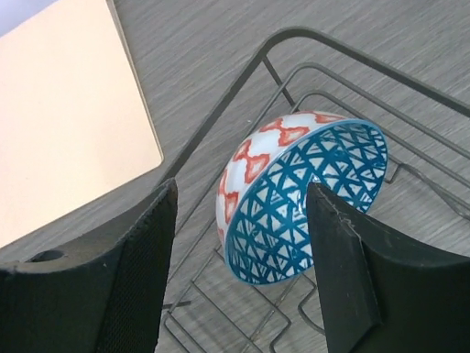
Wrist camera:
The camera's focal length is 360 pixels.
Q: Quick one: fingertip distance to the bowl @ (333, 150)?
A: 110mm.
